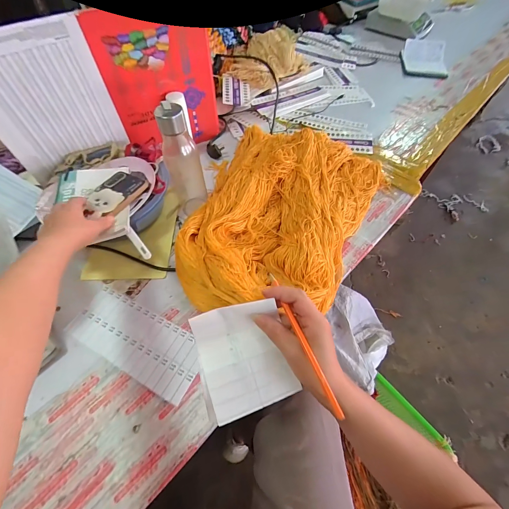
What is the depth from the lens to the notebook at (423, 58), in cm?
96.0
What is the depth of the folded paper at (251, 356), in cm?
30.6
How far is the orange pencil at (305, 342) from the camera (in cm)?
29.4
